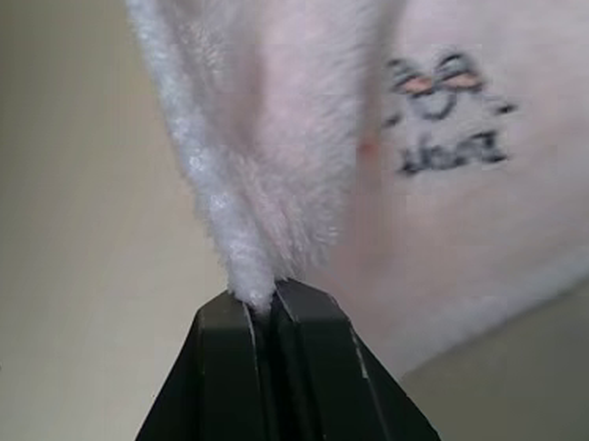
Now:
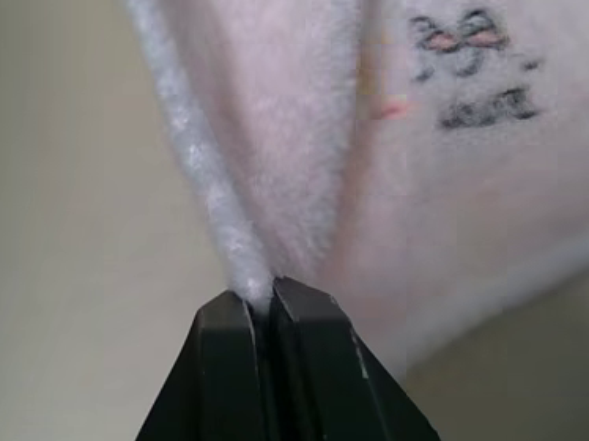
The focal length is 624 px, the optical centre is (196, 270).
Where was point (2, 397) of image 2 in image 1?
[75, 392]
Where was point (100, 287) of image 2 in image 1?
[170, 288]
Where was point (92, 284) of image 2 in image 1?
[162, 285]
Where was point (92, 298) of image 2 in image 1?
[162, 299]
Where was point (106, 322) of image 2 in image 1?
[175, 322]
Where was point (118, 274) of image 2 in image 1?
[188, 277]
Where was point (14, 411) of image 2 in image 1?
[87, 406]
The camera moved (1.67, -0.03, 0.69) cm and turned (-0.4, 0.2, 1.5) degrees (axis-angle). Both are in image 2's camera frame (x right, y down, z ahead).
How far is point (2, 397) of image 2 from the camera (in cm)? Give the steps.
Match in image 1: (75, 392)
Lens distortion: small
Without the rotation = (75, 392) rotated by (0.4, -0.2, -1.5) degrees = (76, 391)
Parallax in x = 76 - 2 = 74 px
Pixels from centre = 76 - 196 = -120 px
Depth = (focal length * move right - pixels from centre * move ahead) / parallax = (624 * 1.67 - (-120) * 0.69) / 74 = (1042.08 - (-82.8)) / 74 = 1124.88 / 74 = 15.2 cm
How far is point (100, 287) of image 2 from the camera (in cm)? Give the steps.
Match in image 1: (170, 288)
Lens distortion: small
Without the rotation = (170, 288) rotated by (0.4, -0.2, -1.5) degrees = (168, 284)
Parallax in x = 168 - 100 = 68 px
Pixels from centre = 168 - 196 = -28 px
Depth = (focal length * move right - pixels from centre * move ahead) / parallax = (624 * 1.67 - (-28) * 0.69) / 68 = (1042.08 - (-19.32)) / 68 = 1061.4 / 68 = 15.6 cm
